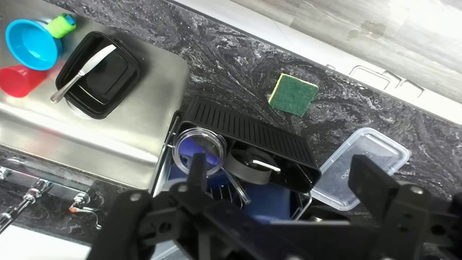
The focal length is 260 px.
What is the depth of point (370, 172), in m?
0.14
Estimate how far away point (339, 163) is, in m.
0.64
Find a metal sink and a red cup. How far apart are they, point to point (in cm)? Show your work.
Metal sink: at (155, 94), depth ≈ 72.6 cm
Red cup: at (21, 80), depth ≈ 66.0 cm
Gap in the image plane ≈ 31.6 cm
Depth gap = 72.6 - 66.0 = 6.6 cm
Total distance = sqrt(gap in the image plane^2 + depth gap^2) = sqrt(31.6^2 + 6.6^2) = 32.3 cm
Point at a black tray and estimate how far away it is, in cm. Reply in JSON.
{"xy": [113, 70], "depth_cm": 70.0}
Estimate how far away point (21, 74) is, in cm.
65.6
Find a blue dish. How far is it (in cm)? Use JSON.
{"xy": [33, 44], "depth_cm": 66.3}
